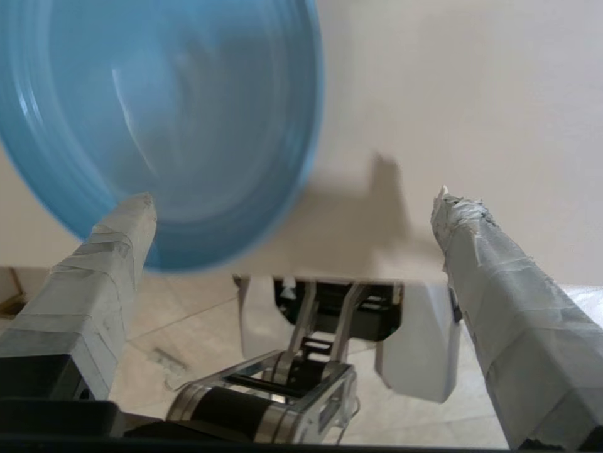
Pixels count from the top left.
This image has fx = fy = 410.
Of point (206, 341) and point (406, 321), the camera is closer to point (406, 321).
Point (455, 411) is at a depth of 131 cm.
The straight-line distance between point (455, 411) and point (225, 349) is 82 cm.
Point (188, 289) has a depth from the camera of 152 cm.
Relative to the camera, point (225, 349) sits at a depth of 155 cm.
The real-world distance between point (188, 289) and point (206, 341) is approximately 22 cm.
